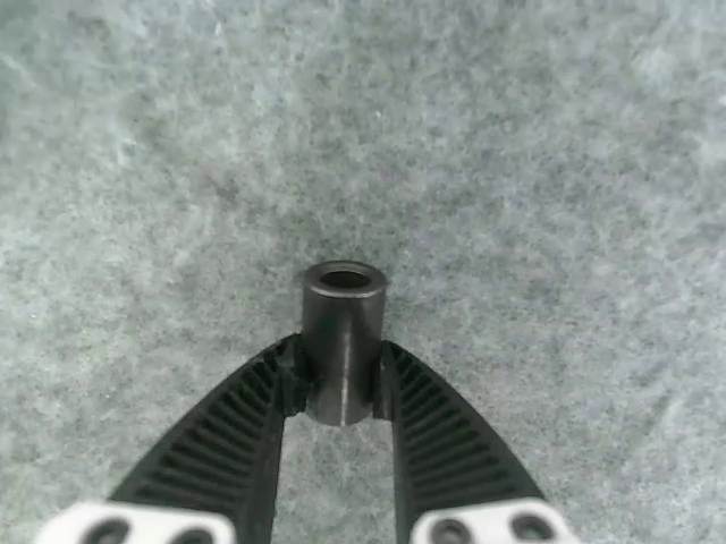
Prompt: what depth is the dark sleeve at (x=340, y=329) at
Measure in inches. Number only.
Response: 4.5

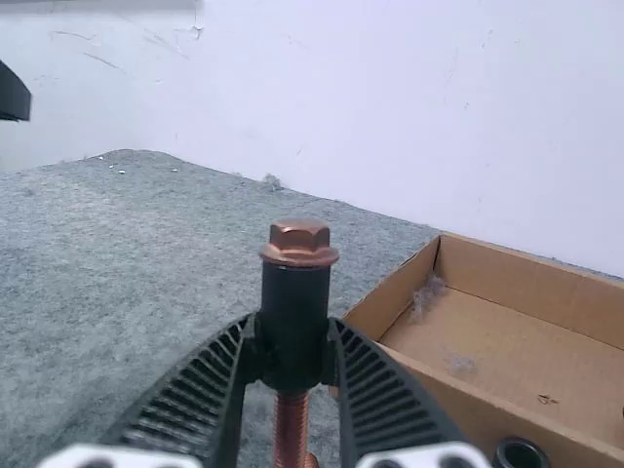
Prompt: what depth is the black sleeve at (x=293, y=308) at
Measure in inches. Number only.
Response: 4.4

